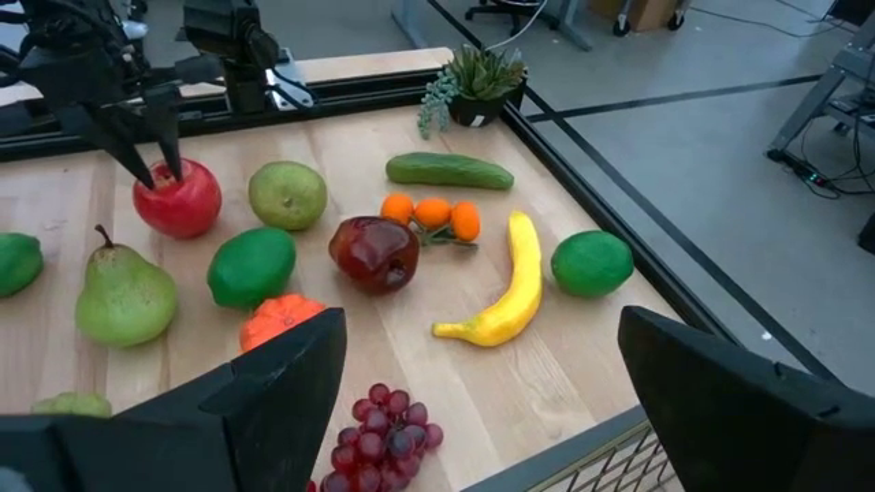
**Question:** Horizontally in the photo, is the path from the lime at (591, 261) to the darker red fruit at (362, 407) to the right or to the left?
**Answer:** left

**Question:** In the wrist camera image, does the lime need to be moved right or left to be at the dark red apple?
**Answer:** left

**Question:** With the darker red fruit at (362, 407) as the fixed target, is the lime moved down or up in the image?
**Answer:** down

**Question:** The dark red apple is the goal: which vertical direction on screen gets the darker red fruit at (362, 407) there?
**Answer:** up

